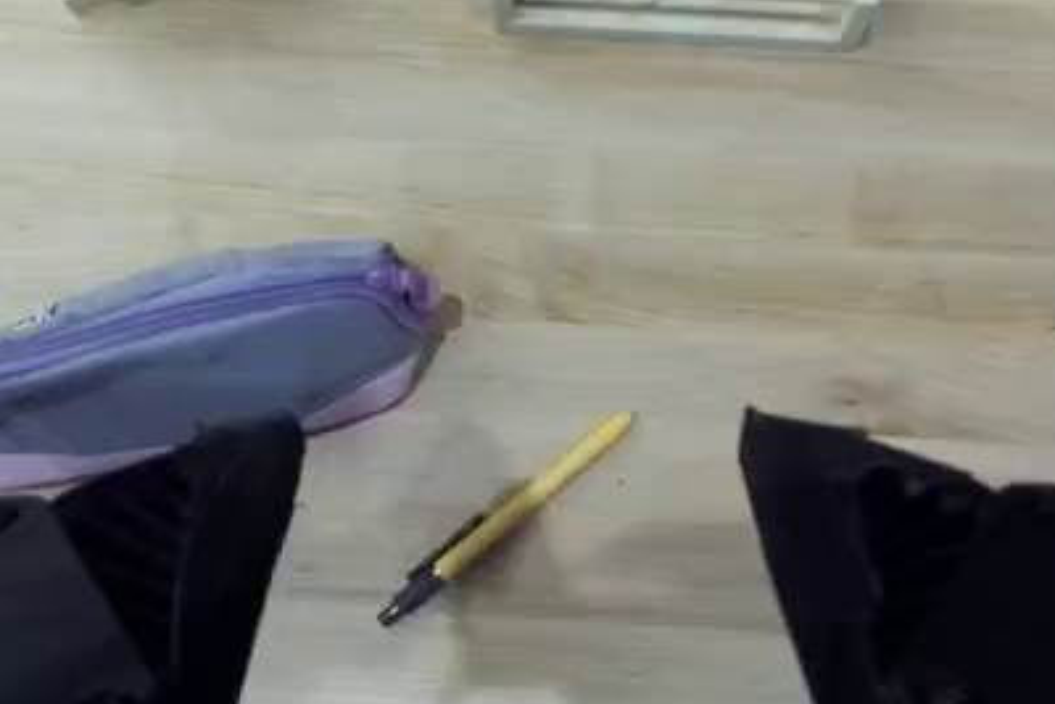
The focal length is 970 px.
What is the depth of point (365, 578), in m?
0.44
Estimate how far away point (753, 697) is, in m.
0.42
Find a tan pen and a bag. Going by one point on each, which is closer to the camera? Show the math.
Tan pen: pixel (510, 518), depth ≈ 43.4 cm
Bag: pixel (164, 354), depth ≈ 37.1 cm
Depths: 37.1 < 43.4
Closer to the camera: bag
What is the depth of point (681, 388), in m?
0.45
